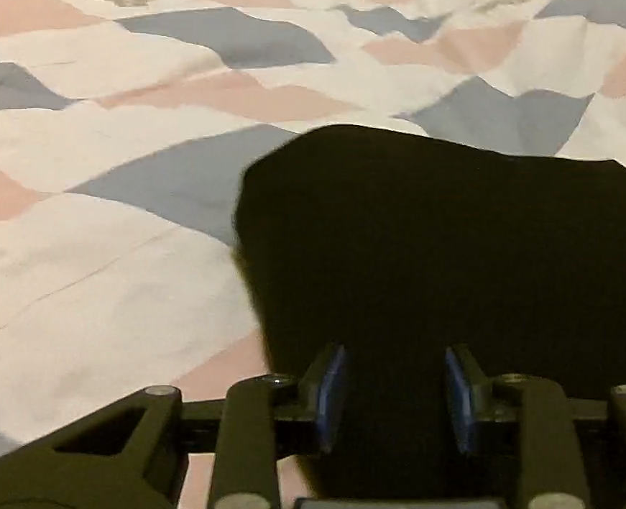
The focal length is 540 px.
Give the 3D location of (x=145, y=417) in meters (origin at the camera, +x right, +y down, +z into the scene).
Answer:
(-0.030, 0.029, 0.089)

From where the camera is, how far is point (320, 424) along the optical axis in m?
0.101

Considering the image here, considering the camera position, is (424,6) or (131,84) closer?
(131,84)

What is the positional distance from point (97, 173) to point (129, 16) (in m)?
0.266

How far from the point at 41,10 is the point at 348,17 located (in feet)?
1.182

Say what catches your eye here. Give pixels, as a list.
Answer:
- black garment (483, 255)

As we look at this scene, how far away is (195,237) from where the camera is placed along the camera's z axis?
0.782 feet

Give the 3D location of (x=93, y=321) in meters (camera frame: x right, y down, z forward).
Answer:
(-0.085, 0.026, 0.194)

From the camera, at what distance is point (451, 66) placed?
52.2cm

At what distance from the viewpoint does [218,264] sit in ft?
0.756

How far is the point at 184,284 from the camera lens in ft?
0.716

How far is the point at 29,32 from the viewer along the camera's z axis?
1.247 ft

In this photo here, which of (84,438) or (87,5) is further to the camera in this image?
(87,5)

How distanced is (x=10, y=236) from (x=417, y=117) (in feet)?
1.107

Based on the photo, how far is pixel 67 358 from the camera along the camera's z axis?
180 millimetres

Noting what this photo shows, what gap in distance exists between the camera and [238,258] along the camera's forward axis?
23.5 cm

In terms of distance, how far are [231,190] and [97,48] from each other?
22.9 centimetres
